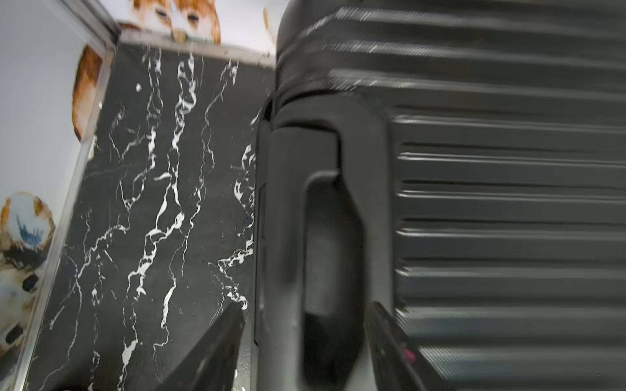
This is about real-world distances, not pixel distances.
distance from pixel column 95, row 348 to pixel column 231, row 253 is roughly 19.4 centimetres
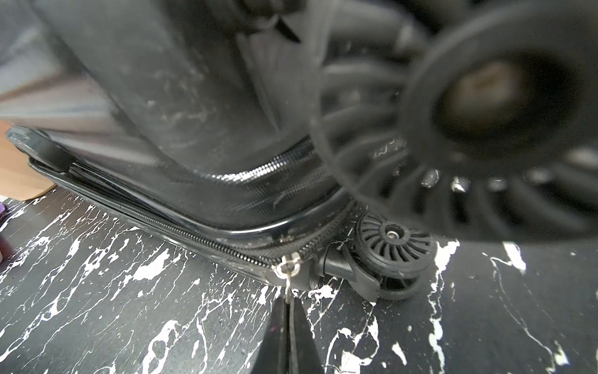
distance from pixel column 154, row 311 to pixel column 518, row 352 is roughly 28.0 centimetres
